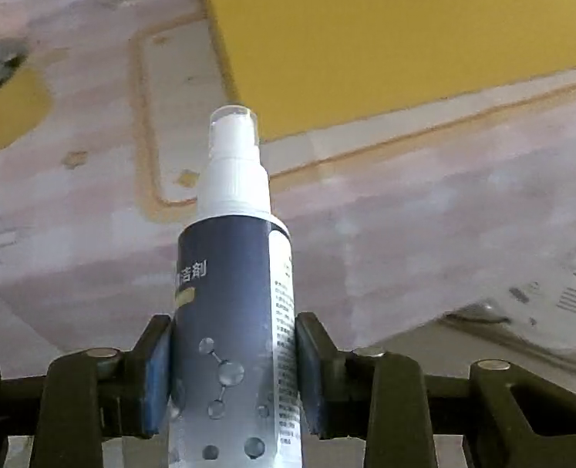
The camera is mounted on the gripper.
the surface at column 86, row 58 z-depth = 42.2 centimetres
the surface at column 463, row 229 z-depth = 33.7 centimetres
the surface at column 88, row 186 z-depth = 33.3 centimetres
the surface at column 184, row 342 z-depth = 12.5 centimetres
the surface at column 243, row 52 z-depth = 28.0 centimetres
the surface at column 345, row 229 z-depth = 31.3 centimetres
